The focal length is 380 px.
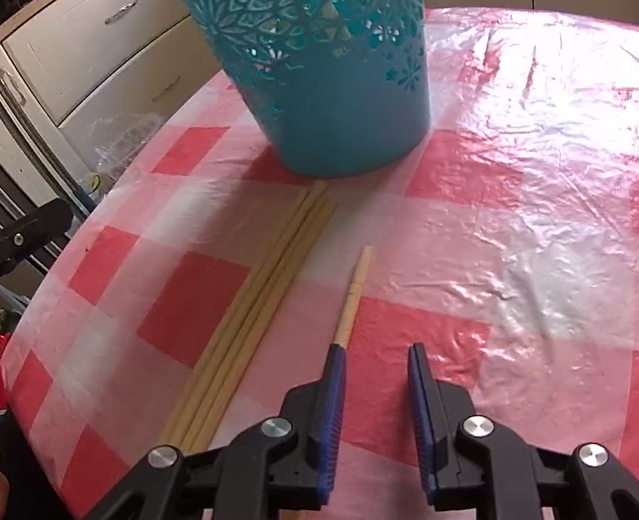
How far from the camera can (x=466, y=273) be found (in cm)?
14.0

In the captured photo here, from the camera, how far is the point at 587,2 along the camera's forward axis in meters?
0.637

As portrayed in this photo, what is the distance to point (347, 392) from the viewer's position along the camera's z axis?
129 millimetres

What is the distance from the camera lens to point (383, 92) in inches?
6.39

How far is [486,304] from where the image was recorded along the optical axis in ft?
0.422

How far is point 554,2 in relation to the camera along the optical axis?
0.699 m

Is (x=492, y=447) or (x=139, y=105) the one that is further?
(x=139, y=105)

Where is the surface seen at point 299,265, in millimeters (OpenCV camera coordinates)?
(-9, 2, 173)

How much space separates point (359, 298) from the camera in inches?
5.97

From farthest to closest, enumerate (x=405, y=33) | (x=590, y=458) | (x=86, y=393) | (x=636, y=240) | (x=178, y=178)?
(x=178, y=178), (x=86, y=393), (x=405, y=33), (x=636, y=240), (x=590, y=458)

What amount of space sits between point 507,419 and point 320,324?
0.265 feet

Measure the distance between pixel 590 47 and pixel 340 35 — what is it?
0.233 m

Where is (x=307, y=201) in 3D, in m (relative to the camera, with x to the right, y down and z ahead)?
(-0.007, -0.030, 0.196)

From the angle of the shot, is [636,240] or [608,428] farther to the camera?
[636,240]

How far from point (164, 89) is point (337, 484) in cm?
133.7

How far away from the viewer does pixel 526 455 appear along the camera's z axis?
0.062 meters

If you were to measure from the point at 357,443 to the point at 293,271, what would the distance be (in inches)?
3.25
